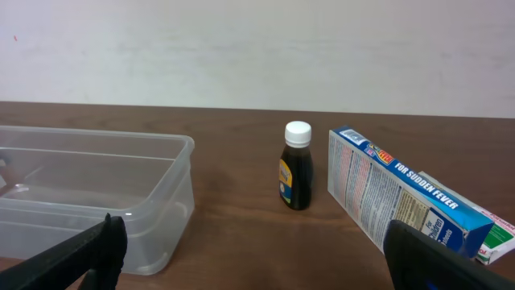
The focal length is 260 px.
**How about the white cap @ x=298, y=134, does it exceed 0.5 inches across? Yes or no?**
yes

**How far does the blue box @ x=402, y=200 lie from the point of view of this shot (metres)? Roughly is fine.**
approximately 0.23 metres

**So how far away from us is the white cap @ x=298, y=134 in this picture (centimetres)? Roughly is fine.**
approximately 29 centimetres

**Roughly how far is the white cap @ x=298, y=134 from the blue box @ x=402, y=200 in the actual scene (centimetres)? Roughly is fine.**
approximately 12 centimetres

